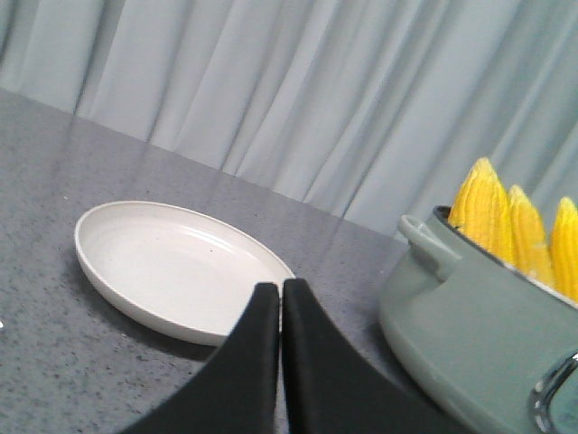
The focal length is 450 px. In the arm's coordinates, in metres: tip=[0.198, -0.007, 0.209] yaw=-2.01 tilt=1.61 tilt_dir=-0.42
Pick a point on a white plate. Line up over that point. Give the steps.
White plate: pixel (172, 266)
Where the gripper would land: below the picture
Gap right in the picture ≈ -0.036 m
Gap up in the picture ≈ 0.253 m
Picture right, in the arm's axes = (cos(yaw), sin(yaw)) = (cos(-2.01), sin(-2.01)) = (-0.425, -0.905)
Picture up, in the arm's axes = (-sin(yaw), cos(yaw)) = (0.905, -0.425)
Move = gap right · picture right + gap up · picture up = -0.036 · (-0.425, -0.905) + 0.253 · (0.905, -0.425) = (0.244, -0.075) m
Goal = tip + move = (0.198, -0.007) + (0.244, -0.075) = (0.442, -0.082) m
Distance to move = √(0.244² + (-0.075)²) = 0.255 m
Lined up before the move (within 0.02 m)? 0.255 ≥ 0.02, so no
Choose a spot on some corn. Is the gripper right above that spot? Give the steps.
Corn: pixel (530, 248)
Where the gripper would land: below the picture
Gap right in the picture ≈ 0.299 m
Gap up in the picture ≈ 0.318 m
Picture right, in the arm's axes = (cos(yaw), sin(yaw)) = (cos(-2.01), sin(-2.01)) = (-0.425, -0.905)
Picture up, in the arm's axes = (-sin(yaw), cos(yaw)) = (0.905, -0.425)
Move = gap right · picture right + gap up · picture up = 0.299 · (-0.425, -0.905) + 0.318 · (0.905, -0.425) = (0.161, -0.406) m
Goal = tip + move = (0.198, -0.007) + (0.161, -0.406) = (0.359, -0.413) m
Distance to move = √(0.161² + (-0.406)²) = 0.437 m
Lined up (within 0.02 m)? 0.437 ≥ 0.02, so no
